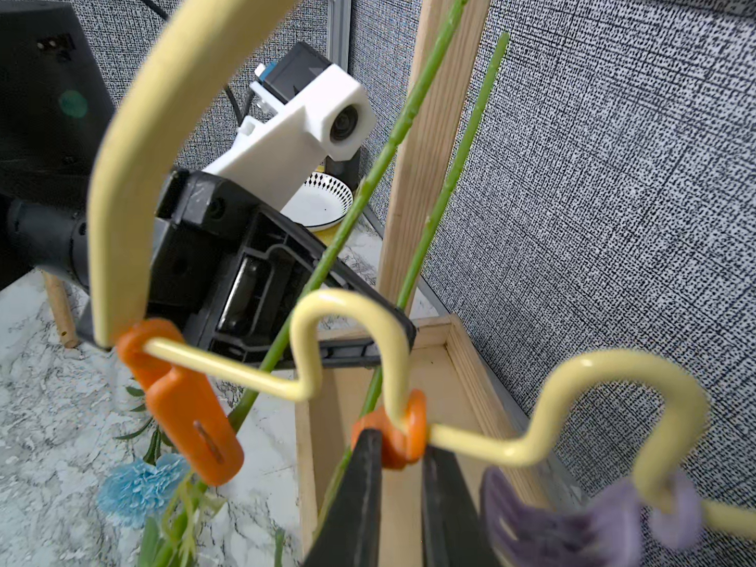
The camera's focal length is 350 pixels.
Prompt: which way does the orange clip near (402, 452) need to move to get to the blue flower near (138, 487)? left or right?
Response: left

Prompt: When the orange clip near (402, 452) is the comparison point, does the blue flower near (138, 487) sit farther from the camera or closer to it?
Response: farther

